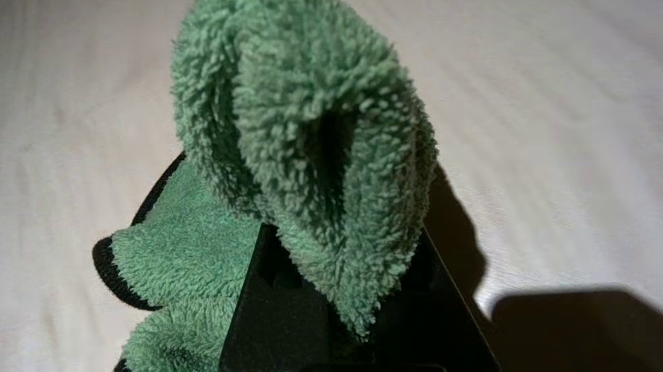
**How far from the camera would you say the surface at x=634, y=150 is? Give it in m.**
around 0.154 m

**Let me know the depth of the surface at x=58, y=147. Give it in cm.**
around 23.1 cm

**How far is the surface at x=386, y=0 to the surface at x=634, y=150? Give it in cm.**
around 11.9 cm

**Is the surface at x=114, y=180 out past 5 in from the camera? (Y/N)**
Y

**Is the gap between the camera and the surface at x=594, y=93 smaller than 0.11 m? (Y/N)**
N

